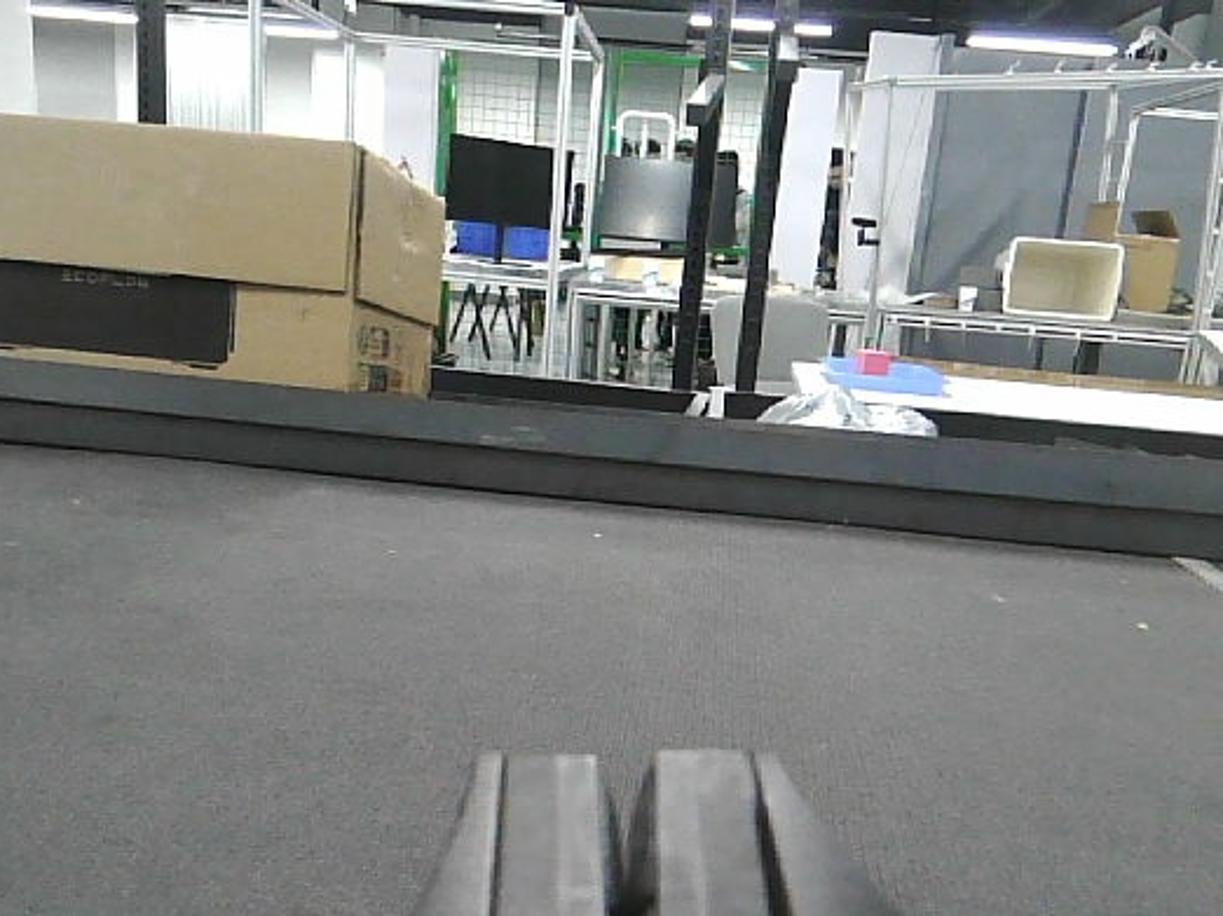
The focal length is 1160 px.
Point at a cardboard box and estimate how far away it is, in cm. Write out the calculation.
Location: (179, 251)
Edges: (142, 369), (163, 131)
Span in the image = sqrt((163 - 142)**2 + (369 - 131)**2) = 239 px
True span ~ 20.3 cm
Depth = focal length * true span / span in the image = 1160 * 20.3 / 239 = 98.5 cm
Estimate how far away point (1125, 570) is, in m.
0.901
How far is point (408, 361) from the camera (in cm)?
114.7
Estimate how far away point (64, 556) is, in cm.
74.8
